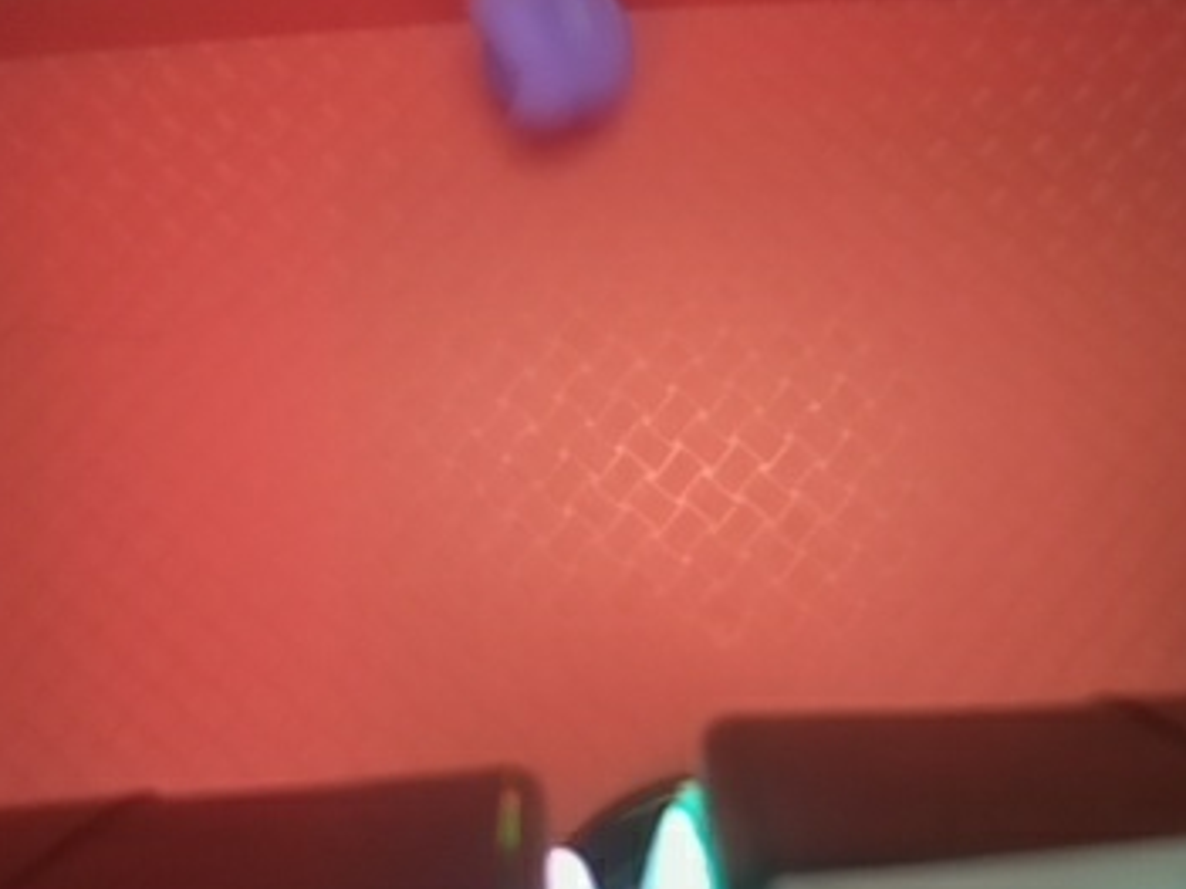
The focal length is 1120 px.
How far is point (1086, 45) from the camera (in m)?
0.243
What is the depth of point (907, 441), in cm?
23.3
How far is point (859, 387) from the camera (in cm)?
23.4
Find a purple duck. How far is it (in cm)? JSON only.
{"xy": [545, 38], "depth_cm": 21.9}
